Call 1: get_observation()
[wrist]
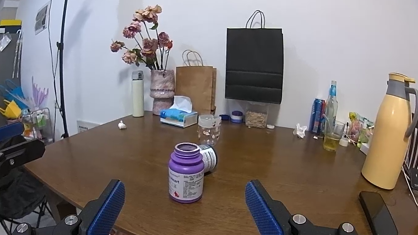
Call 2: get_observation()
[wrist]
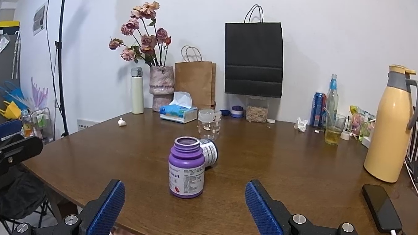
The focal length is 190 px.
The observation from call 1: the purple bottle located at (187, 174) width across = 6.0 centimetres
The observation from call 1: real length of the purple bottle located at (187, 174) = 10.8 centimetres
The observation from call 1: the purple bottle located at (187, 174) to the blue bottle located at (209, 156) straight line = 11.0 centimetres
